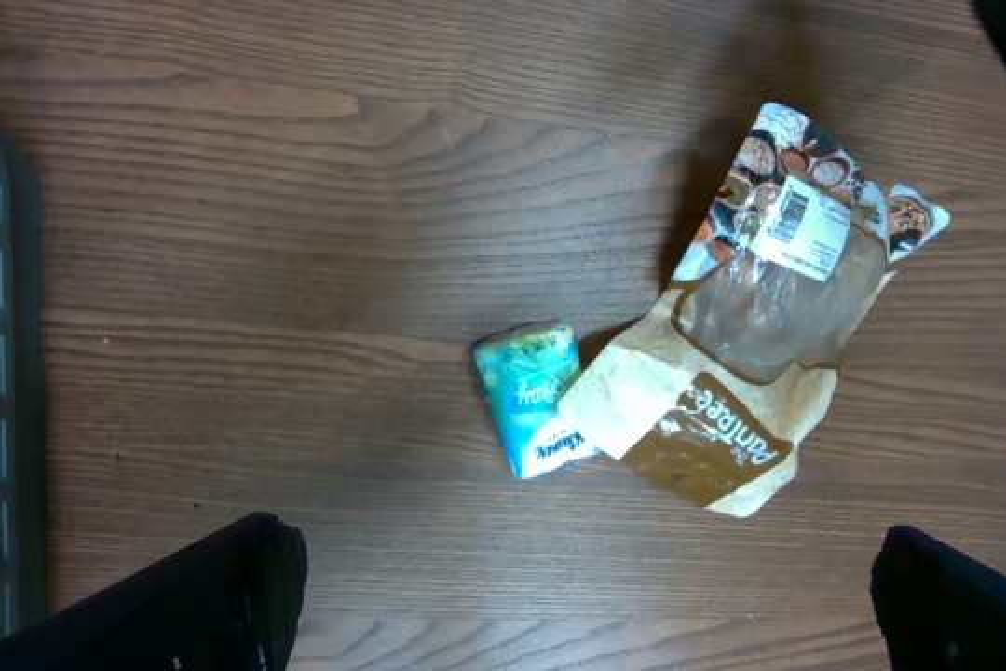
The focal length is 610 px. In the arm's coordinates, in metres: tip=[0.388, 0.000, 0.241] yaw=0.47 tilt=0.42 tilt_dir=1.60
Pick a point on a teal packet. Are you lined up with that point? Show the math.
Teal packet: at (530, 364)
Where the gripper would land: (502, 372)
Gap right in the picture ≈ 0.014 m
Gap up in the picture ≈ 0.004 m
Picture right, in the arm's axes = (cos(yaw), sin(yaw)) = (cos(0.47), sin(0.47)) = (0.892, 0.453)
Picture up, in the arm's axes = (-sin(yaw), cos(yaw)) = (-0.453, 0.892)
Move = gap right × picture right + gap up × picture up = 0.014 × (0.892, 0.453) + 0.004 × (-0.453, 0.892) = (0.011, 0.010) m
Target = tip + move = (0.388, 0.000) + (0.011, 0.010) = (0.399, 0.010) m
Distance to move = √(0.011² + 0.010²) = 0.015 m
Lined up (within 0.02 m)? 0.015 < 0.02, so yes
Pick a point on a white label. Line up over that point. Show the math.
White label: at (798, 241)
Where the gripper would land: (502, 372)
Gap right in the picture ≈ 0.142 m
Gap up in the picture ≈ 0.067 m
Picture right, in the arm's axes = (cos(yaw), sin(yaw)) = (cos(0.47), sin(0.47)) = (0.892, 0.453)
Picture up, in the arm's axes = (-sin(yaw), cos(yaw)) = (-0.453, 0.892)
Move = gap right × picture right + gap up × picture up = 0.142 × (0.892, 0.453) + 0.067 × (-0.453, 0.892) = (0.096, 0.124) m
Target = tip + move = (0.388, 0.000) + (0.096, 0.124) = (0.484, 0.124) m
Distance to move = √(0.096² + 0.124²) = 0.157 m
Already lined up (within 0.02 m)? 0.157 ≥ 0.02, so no
